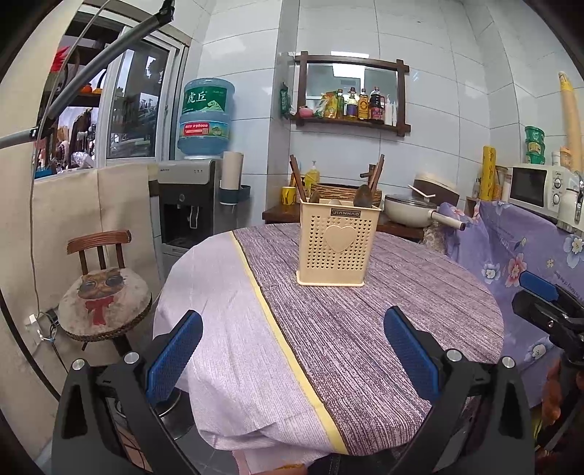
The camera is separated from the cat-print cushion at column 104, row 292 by 45.2 centimeters.
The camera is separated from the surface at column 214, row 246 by 56.7 centimeters.
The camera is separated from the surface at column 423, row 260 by 57.4 centimeters.
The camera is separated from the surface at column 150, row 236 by 94.5 centimeters.
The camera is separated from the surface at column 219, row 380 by 19.8 centimeters.
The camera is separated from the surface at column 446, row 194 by 101.9 centimeters.
